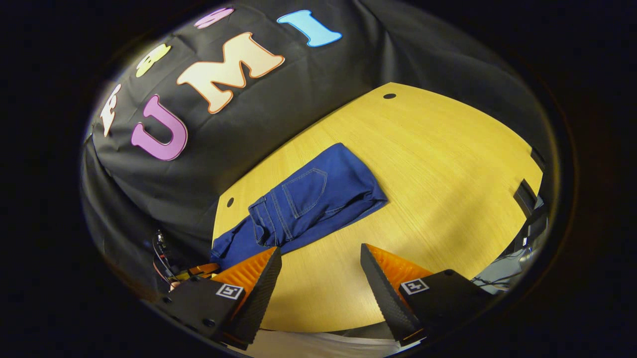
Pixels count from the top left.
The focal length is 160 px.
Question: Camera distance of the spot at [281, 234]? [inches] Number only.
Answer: 14.7

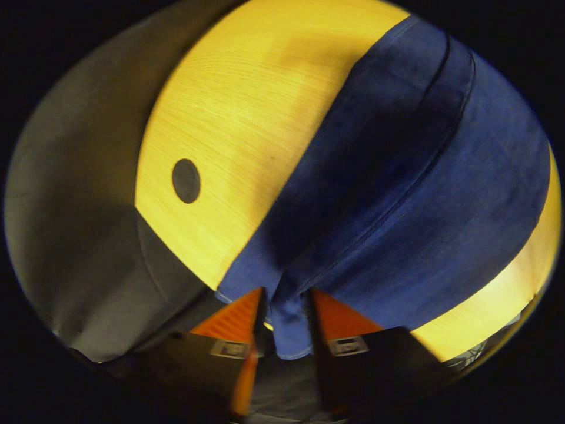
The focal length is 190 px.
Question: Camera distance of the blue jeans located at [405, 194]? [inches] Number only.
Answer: 3.9

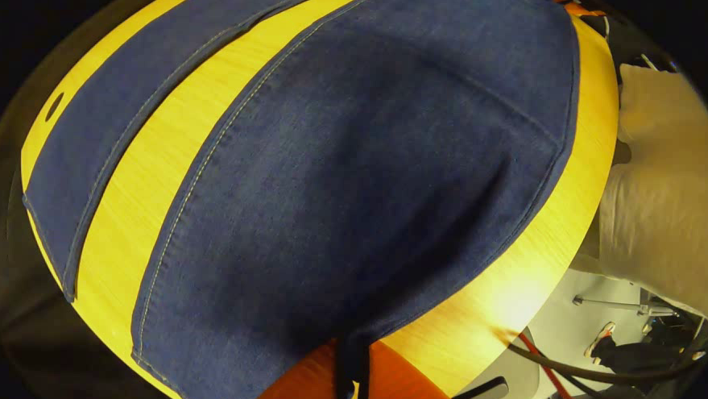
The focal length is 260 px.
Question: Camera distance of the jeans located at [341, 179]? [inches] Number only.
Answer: 5.3

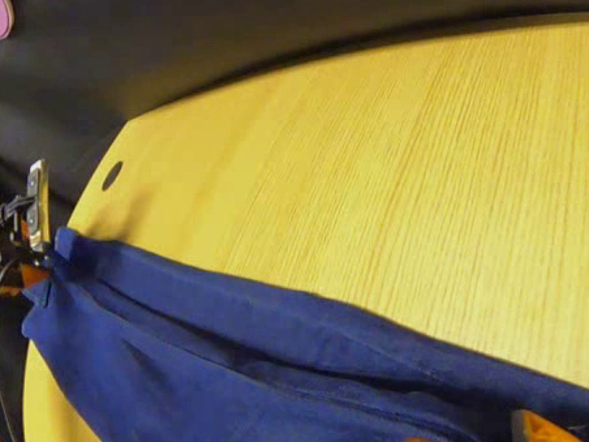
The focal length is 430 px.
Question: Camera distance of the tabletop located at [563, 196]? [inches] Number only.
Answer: 7.0

